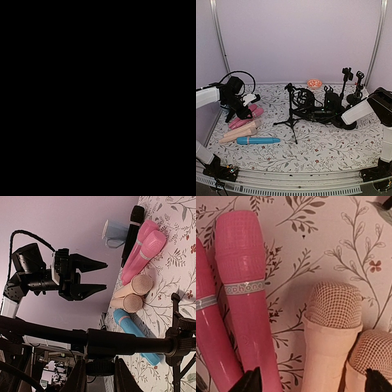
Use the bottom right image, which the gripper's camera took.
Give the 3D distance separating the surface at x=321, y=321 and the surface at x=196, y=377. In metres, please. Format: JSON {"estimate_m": 0.192}
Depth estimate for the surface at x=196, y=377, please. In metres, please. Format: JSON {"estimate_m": 0.246}
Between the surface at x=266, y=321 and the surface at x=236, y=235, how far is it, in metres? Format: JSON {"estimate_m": 0.077}
